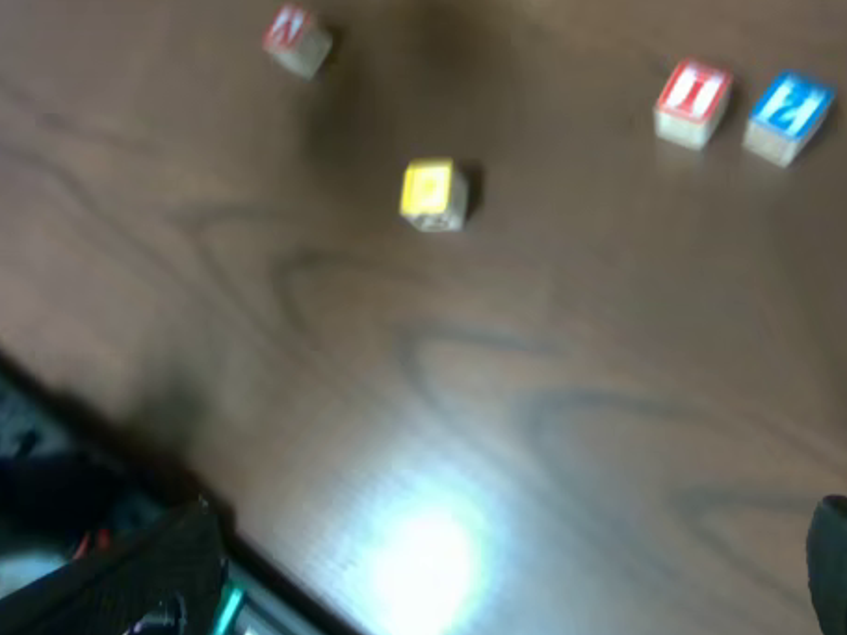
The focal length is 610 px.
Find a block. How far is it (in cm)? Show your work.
Pixel: (797, 99)
Edges: (759, 104), (813, 132)
Apparent size = √((813 - 759)² + (132 - 104)²) = 61 px
Real size ≈ 3.1 cm
Distance from the camera = focal length × real size / apparent size = 610 × 3.1 / 61 = 31.0 cm
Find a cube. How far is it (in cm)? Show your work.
Pixel: (433, 199)
Edges: (434, 160), (434, 231)
Apparent size = 231 - 160 = 71 px
Real size ≈ 4.3 cm
Distance from the camera = focal length × real size / apparent size = 610 × 4.3 / 71 = 36.9 cm
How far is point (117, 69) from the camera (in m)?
0.511
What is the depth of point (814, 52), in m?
0.346
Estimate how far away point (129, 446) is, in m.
0.426
